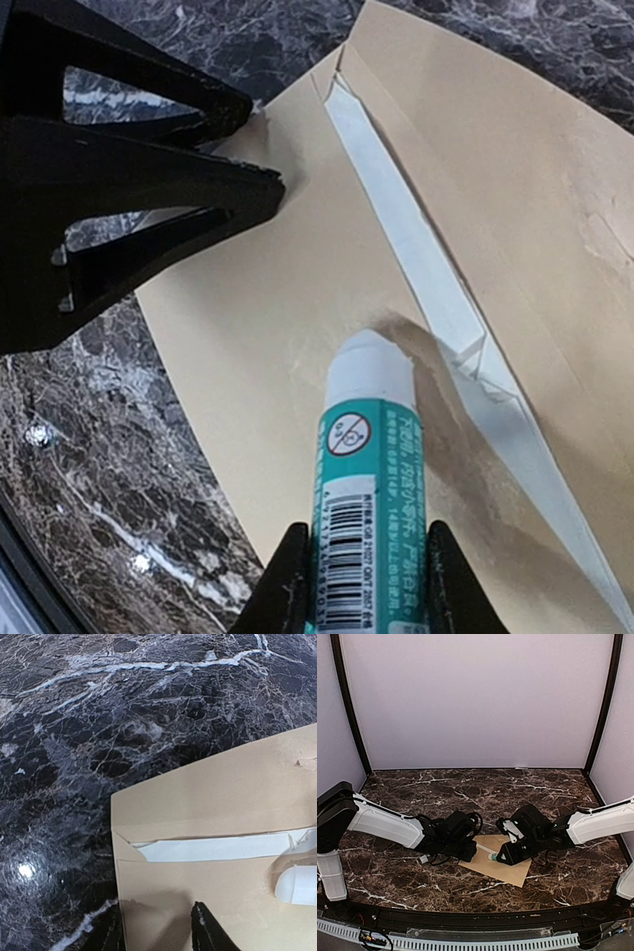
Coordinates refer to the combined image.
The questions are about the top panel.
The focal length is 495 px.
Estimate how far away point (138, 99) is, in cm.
17.6
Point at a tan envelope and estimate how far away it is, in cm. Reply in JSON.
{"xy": [595, 233], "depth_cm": 11.0}
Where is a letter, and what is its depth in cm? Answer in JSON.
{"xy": [415, 248], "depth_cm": 12.5}
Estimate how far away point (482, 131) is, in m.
0.12
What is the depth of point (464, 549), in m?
0.11
